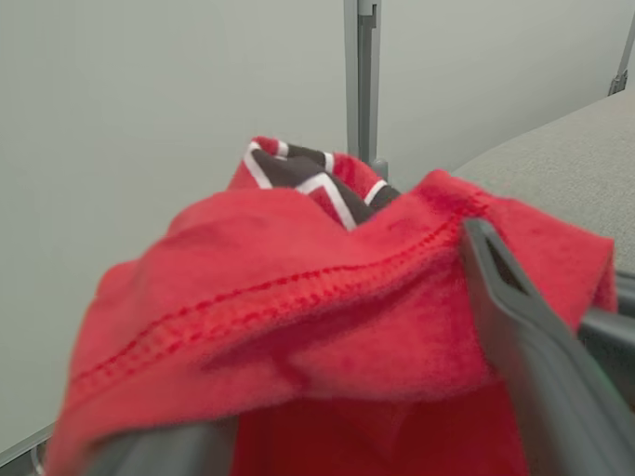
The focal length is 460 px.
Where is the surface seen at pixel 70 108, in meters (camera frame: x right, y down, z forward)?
(-0.244, -0.130, 0.482)

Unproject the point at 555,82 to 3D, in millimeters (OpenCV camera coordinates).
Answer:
(622, -408, 1091)

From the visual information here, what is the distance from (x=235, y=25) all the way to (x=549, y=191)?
1.343ft

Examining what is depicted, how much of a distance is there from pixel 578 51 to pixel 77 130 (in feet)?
3.88

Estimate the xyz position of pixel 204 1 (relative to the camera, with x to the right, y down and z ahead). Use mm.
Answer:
(-125, -262, 507)

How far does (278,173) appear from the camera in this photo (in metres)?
0.13

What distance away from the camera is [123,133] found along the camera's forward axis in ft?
1.72

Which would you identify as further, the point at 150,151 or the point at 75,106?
the point at 150,151

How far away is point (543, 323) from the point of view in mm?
68

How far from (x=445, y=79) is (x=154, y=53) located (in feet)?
1.75

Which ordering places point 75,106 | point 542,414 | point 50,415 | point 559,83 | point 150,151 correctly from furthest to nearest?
point 559,83
point 50,415
point 150,151
point 75,106
point 542,414

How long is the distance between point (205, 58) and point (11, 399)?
0.45 meters

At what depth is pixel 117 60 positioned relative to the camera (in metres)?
0.49

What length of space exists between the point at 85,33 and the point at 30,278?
263 mm

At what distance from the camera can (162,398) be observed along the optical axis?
2.72 inches

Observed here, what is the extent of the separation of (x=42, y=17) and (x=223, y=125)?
214mm

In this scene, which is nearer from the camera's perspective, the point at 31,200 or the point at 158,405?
the point at 158,405

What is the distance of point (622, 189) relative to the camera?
0.44 m

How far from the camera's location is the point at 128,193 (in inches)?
21.97

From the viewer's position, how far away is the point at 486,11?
0.80 metres

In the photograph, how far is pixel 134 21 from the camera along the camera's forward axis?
0.48 meters

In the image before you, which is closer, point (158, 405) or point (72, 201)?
point (158, 405)

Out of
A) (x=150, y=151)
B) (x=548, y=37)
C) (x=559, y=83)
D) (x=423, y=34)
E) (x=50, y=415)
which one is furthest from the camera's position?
(x=559, y=83)
